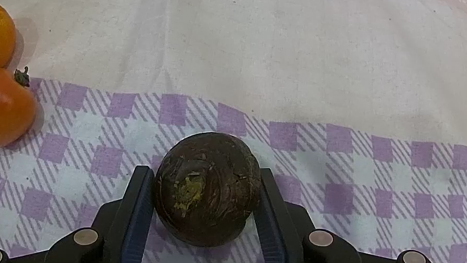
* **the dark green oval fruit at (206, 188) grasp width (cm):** 3.6
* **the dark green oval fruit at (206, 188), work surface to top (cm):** 2.6
